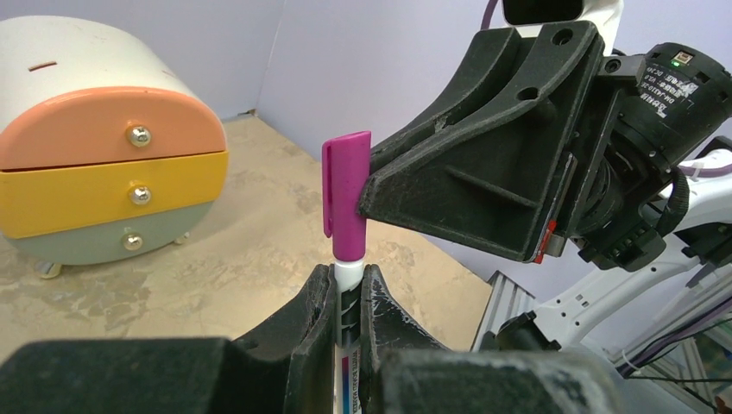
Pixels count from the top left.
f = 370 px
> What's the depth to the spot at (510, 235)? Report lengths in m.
roughly 0.153 metres
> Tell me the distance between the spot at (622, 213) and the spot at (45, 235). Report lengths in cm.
roughly 52.2 centimetres
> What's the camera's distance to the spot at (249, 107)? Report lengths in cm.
roughly 95.6 centimetres
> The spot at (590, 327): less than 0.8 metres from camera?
yes
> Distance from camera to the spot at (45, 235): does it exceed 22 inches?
no
